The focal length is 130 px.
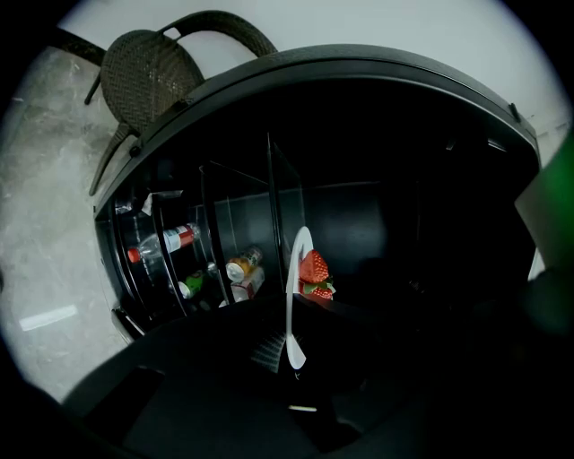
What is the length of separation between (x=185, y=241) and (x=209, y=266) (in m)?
0.11

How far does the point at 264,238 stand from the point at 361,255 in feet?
0.93

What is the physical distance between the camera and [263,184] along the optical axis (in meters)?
0.28

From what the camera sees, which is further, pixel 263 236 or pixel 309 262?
pixel 263 236

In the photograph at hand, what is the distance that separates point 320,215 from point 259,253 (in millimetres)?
208

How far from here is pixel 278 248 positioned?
124mm

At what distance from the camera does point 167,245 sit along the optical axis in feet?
0.99

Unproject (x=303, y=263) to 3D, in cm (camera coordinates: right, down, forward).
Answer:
(1.5, 3.4, 13.0)

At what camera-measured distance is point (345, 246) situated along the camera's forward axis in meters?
0.35

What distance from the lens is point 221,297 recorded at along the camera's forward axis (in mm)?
303

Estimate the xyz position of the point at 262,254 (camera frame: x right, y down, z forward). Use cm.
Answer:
(-7.9, 7.8, 40.5)

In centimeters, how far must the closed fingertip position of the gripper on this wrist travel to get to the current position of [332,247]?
27.4

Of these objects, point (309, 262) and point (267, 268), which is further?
point (267, 268)

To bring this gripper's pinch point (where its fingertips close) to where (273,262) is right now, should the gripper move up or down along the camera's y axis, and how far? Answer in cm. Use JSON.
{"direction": "down", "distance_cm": 4.7}

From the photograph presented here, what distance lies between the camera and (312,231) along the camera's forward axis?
1.189 feet

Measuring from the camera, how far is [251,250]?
384 mm

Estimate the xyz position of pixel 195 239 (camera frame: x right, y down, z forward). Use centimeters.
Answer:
(-30.8, 3.7, 39.7)

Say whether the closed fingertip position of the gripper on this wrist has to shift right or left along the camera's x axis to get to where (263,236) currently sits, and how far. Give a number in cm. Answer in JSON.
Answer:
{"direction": "left", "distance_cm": 8.1}

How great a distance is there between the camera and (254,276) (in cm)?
36.5

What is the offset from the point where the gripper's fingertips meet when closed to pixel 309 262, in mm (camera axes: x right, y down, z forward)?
(13, -21, 20)

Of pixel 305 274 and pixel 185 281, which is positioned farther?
pixel 185 281

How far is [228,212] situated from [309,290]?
36.6 centimetres

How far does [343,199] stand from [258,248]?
0.914 ft

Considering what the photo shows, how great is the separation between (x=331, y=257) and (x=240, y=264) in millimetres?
243

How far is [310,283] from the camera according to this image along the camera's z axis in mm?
121
